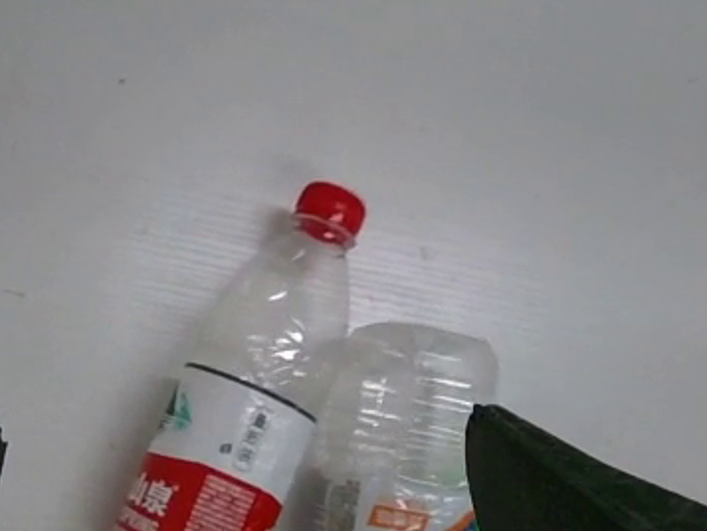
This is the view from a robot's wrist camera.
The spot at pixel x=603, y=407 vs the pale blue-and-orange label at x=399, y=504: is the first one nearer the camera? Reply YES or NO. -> NO.
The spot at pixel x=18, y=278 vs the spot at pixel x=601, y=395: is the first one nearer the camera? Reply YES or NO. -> YES.
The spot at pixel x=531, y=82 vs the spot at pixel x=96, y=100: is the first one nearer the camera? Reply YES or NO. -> NO.
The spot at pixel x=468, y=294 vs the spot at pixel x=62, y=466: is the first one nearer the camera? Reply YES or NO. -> NO.
